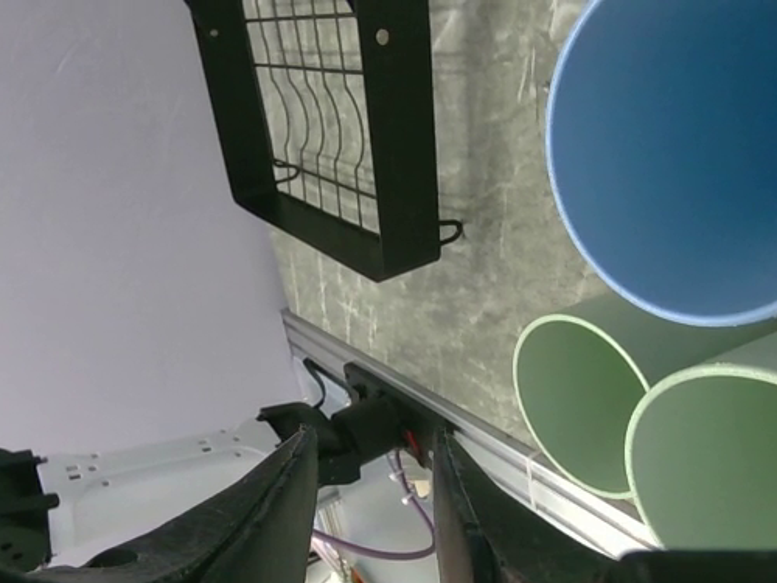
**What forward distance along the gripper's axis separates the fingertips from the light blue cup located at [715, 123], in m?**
0.103 metres.

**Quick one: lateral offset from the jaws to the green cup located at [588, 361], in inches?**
3.6 inches to the right.

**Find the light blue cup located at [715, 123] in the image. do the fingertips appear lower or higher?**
Lower.

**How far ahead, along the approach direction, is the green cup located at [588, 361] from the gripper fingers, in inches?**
3.8 inches.

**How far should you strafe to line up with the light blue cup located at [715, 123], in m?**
0.107 metres to the right.

